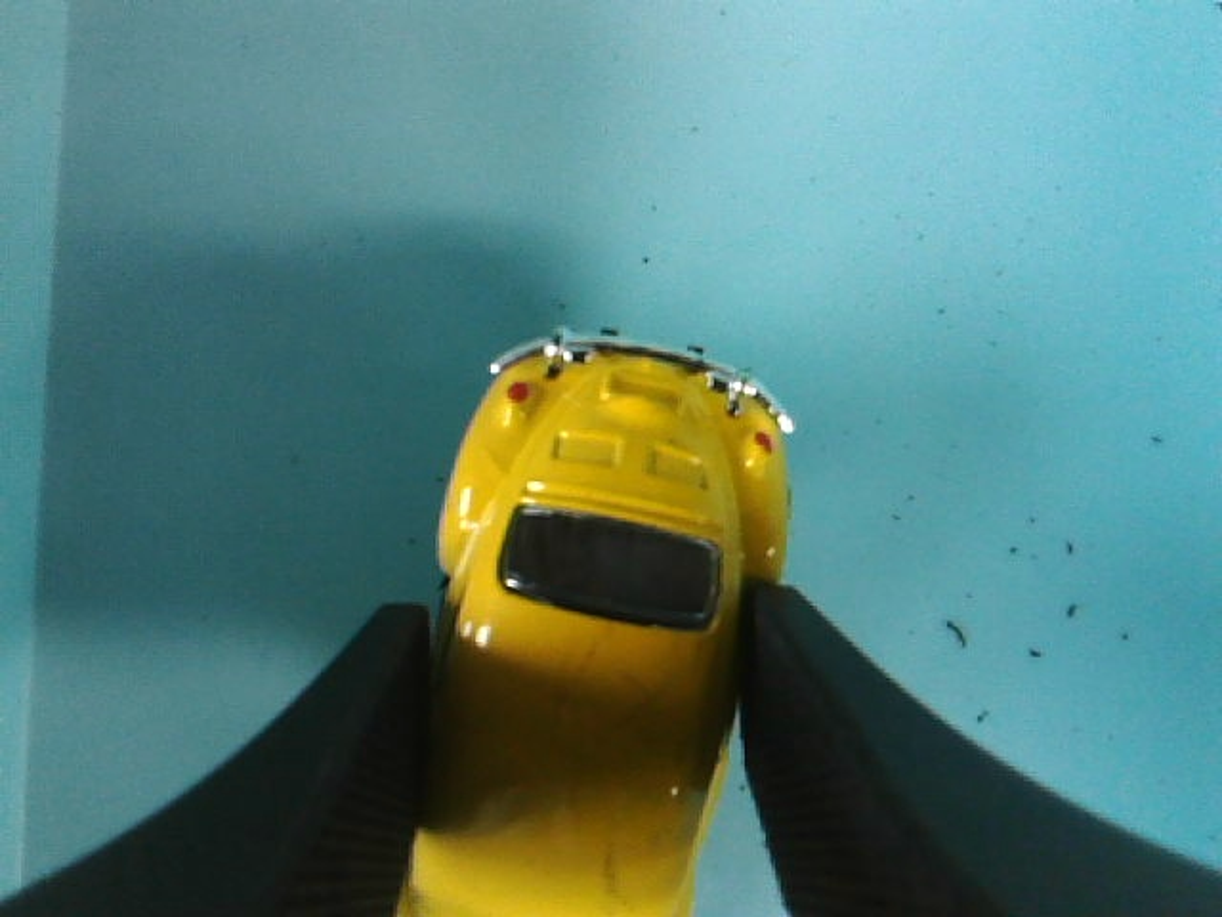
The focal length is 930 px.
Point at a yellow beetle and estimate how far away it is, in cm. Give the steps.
Location: (617, 497)
Opposite edges: (441, 618), (735, 650)
Span in pixels = sqrt((735 - 441)^2 + (650 - 618)^2) = 296 px
Physical span ≈ 3.6 cm
Distance from the camera = focal length * physical span / span in pixels = 930 * 3.6 / 296 = 11.3 cm
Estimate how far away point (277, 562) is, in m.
0.17
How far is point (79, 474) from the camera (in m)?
0.17
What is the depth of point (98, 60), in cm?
17.7
